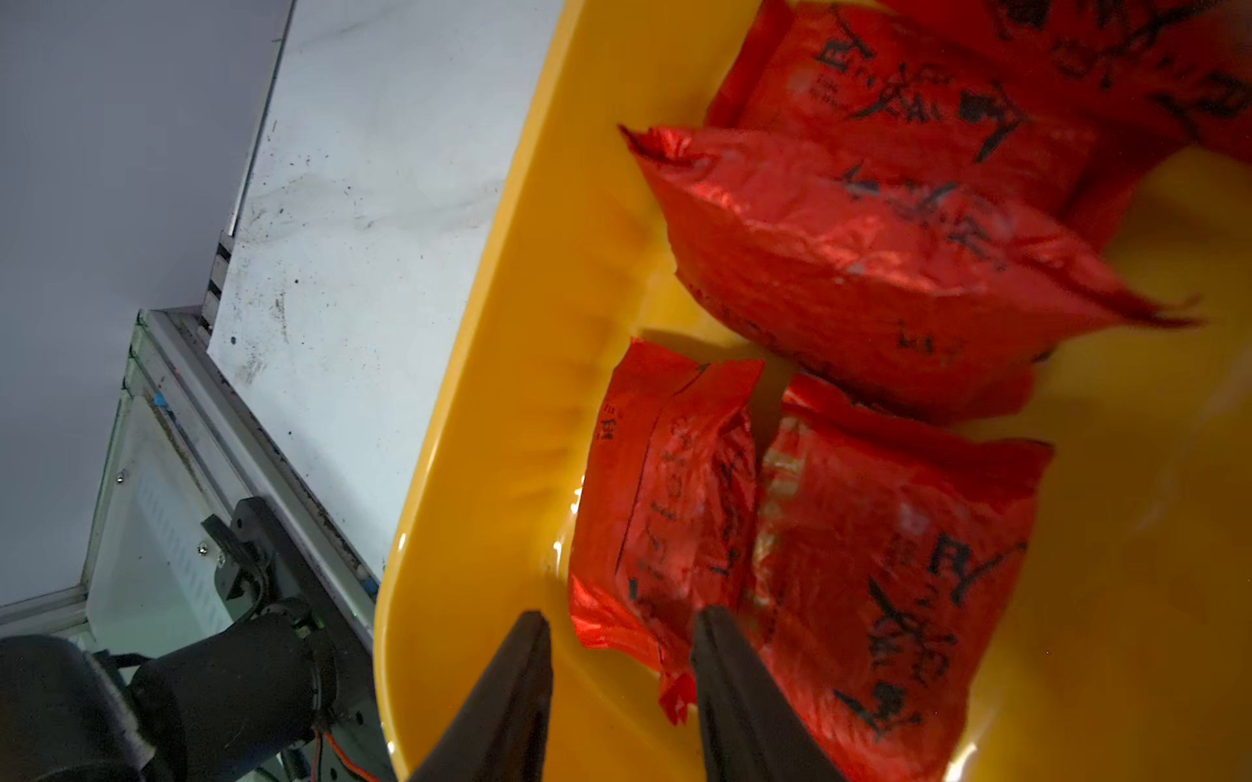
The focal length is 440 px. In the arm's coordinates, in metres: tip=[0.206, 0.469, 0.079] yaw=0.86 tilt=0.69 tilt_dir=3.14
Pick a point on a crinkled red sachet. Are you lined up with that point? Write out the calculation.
Crinkled red sachet: at (662, 533)
Where the gripper would land if lowered straight down: (657, 596)
Offset right in the picture ≈ 0.001 m
Offset up in the picture ≈ 0.014 m
Picture right, in the arm's axes = (cos(yaw), sin(yaw)) = (cos(0.86), sin(0.86)) = (0.652, 0.758)
Picture up, in the arm's axes = (-sin(yaw), cos(yaw)) = (-0.758, 0.652)
Move = offset right × picture right + offset up × picture up = 0.001 × (0.652, 0.758) + 0.014 × (-0.758, 0.652) = (-0.010, 0.010) m
New position = tip + move = (0.206, 0.469) + (-0.010, 0.010) = (0.196, 0.479) m
Distance to move = √((-0.010)² + 0.010²) = 0.014 m
Lined up (within 0.02 m)? 0.014 < 0.02, so yes
